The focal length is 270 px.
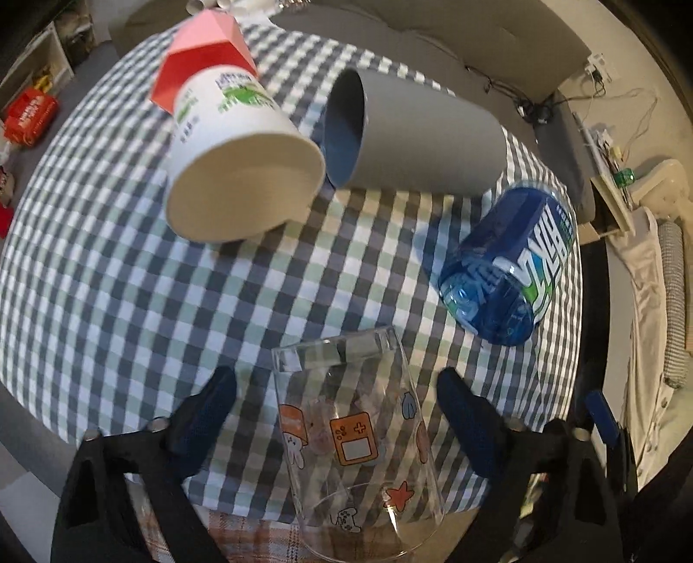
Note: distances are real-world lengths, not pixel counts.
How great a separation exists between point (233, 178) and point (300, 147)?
28mm

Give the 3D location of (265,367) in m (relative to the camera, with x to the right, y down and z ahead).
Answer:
(-0.037, 0.037, 0.131)

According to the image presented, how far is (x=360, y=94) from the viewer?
11.8cm

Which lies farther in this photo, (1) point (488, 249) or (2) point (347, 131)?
(2) point (347, 131)

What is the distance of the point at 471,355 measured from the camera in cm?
16.6

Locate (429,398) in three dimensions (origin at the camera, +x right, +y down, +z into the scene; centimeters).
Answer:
(5.9, 6.5, 15.3)

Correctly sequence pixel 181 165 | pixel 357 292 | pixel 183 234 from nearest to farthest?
pixel 181 165, pixel 183 234, pixel 357 292

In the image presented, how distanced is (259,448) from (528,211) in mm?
204

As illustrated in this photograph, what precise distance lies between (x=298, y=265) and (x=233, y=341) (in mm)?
53

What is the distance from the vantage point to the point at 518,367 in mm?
176

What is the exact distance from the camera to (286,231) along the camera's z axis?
5.61 inches

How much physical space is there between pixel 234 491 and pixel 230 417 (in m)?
0.049

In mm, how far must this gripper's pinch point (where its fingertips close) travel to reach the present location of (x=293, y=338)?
26

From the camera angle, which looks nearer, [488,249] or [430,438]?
[488,249]

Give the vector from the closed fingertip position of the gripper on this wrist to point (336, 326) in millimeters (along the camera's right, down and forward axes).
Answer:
(0, -19, 13)

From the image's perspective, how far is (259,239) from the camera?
0.454 ft

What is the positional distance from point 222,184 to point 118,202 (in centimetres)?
9.6

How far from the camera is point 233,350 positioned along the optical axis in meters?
0.128

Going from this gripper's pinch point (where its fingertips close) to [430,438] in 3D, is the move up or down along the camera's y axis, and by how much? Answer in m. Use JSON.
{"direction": "down", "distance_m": 0.059}

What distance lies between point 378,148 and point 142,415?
0.597 ft

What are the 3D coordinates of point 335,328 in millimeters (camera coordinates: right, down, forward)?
(-1, 17, 143)

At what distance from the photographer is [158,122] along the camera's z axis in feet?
0.414

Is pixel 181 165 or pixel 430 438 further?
pixel 430 438

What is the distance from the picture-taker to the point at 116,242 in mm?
114

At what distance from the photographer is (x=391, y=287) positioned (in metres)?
0.155

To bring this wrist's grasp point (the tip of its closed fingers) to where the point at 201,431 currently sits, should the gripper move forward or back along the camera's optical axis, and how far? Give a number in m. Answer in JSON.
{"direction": "back", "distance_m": 0.058}

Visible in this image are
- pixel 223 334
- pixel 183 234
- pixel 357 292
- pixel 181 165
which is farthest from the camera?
pixel 357 292
